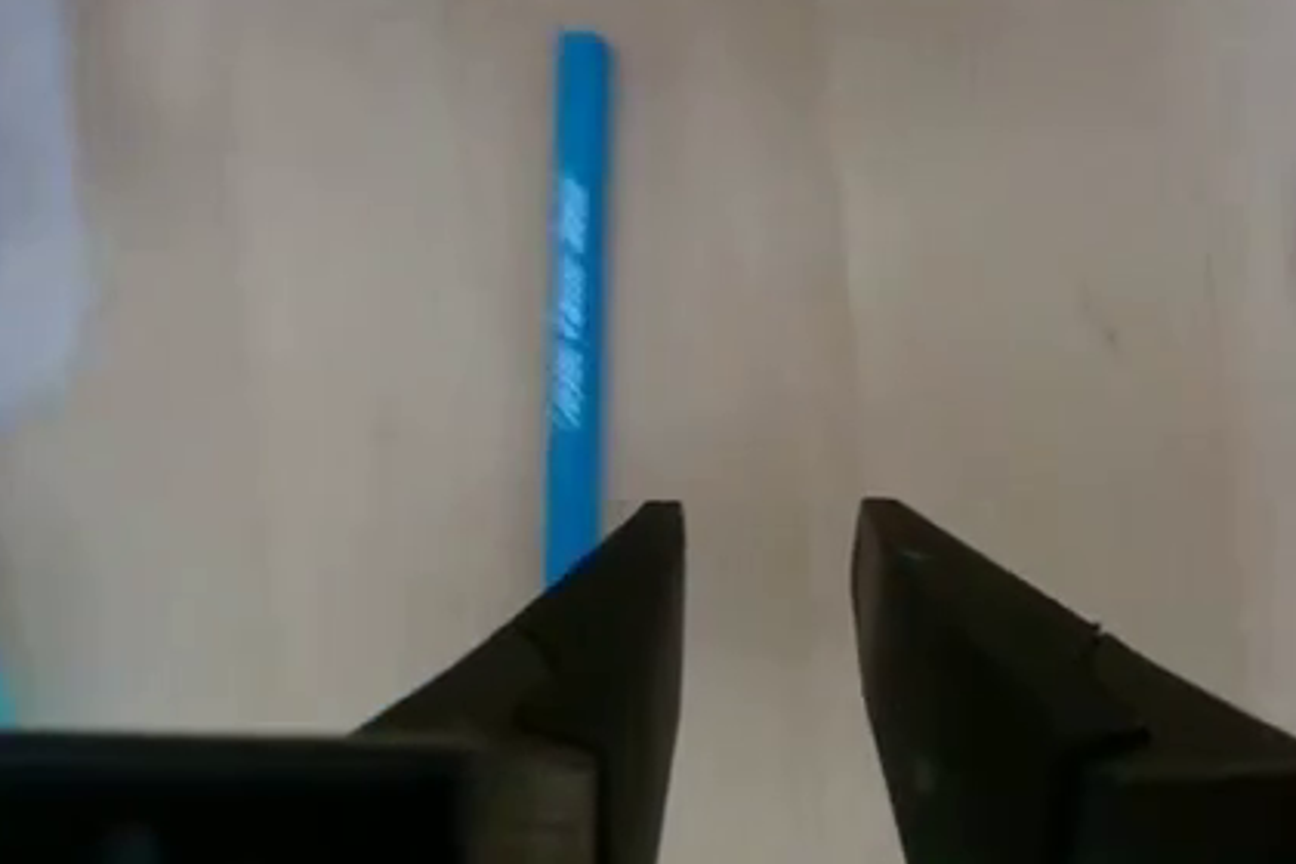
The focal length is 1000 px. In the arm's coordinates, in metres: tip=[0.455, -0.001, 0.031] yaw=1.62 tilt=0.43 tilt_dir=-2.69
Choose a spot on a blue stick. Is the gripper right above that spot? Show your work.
Blue stick: pixel (584, 60)
Spot straight below the gripper: (782, 525)
Gap right in the image ≈ -0.027 m
Gap up in the image ≈ 0.064 m
Image right, in the arm's axes = (cos(yaw), sin(yaw)) = (cos(1.62), sin(1.62)) = (-0.049, 0.999)
Image up, in the arm's axes = (-sin(yaw), cos(yaw)) = (-0.999, -0.049)
Move = gap right · image right + gap up · image up = -0.027 · (-0.049, 0.999) + 0.064 · (-0.999, -0.049) = (-0.063, -0.030) m
New position = tip + move = (0.455, -0.001) + (-0.063, -0.030) = (0.392, -0.031) m
Distance to move = √((-0.063)² + (-0.030)²) = 0.070 m
Lined up (within 0.02 m)? 0.070 ≥ 0.02, so no
